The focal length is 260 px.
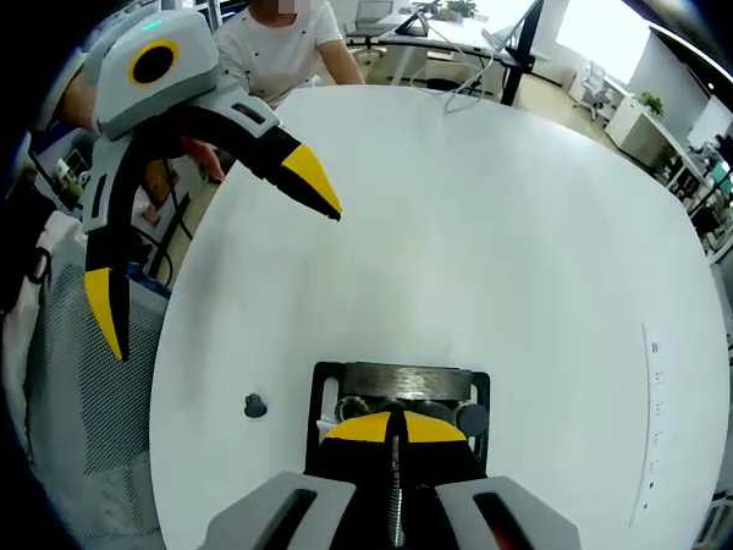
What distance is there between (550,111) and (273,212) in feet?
10.487

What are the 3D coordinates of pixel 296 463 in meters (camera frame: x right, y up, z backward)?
(-0.059, -0.145, -0.157)

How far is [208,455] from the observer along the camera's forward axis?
0.512 feet

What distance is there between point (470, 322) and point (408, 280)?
65 mm

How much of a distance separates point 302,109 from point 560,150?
465mm

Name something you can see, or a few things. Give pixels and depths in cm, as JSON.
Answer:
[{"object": "dark-topped vial", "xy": [473, 416], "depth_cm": 11.6}]

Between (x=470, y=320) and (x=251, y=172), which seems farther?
(x=251, y=172)

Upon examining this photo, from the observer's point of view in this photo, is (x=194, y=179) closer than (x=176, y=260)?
Yes

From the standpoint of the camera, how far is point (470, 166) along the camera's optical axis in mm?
295

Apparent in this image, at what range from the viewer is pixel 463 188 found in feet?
0.902

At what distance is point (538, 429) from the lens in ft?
0.511

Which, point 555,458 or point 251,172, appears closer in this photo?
point 555,458

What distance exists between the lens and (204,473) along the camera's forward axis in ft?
0.482

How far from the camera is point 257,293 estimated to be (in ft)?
0.735

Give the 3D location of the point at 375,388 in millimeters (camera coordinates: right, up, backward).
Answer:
(5, -67, -145)

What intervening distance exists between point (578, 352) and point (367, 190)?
0.282 meters

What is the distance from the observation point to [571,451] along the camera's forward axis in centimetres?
13.9

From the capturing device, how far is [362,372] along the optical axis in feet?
0.494
